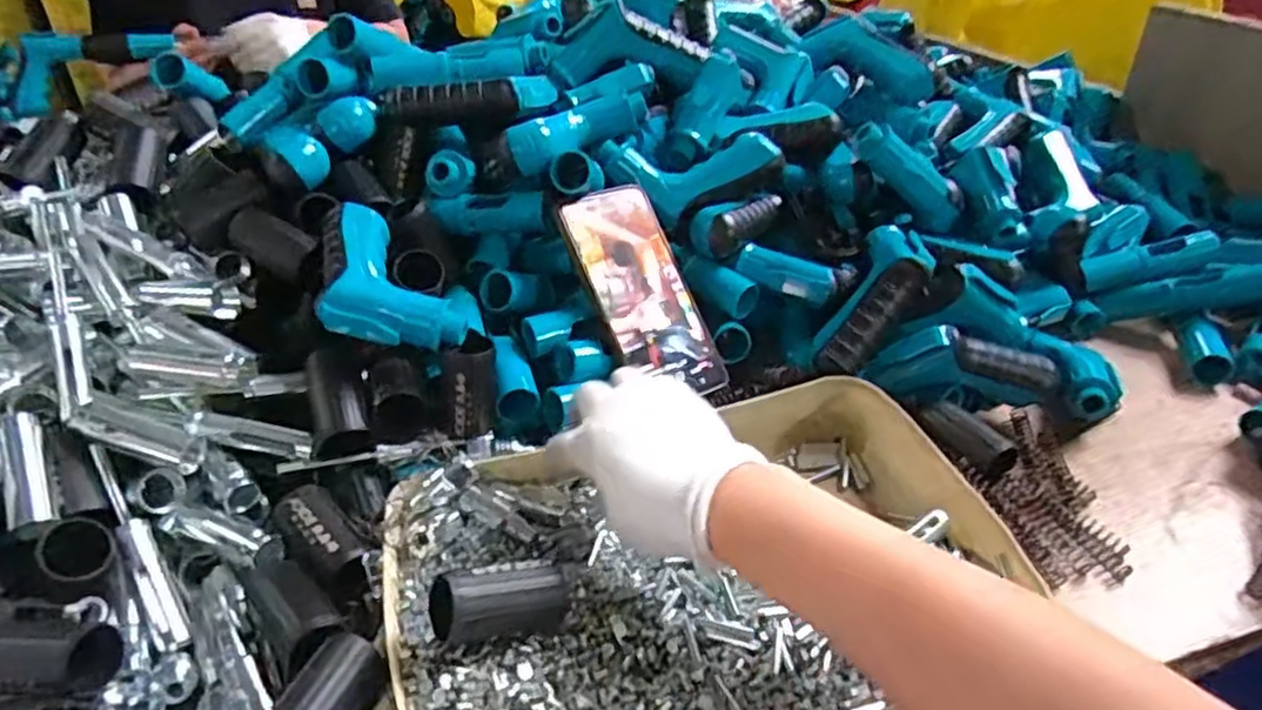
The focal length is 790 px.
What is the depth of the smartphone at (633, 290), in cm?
56.7
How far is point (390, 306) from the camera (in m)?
0.49
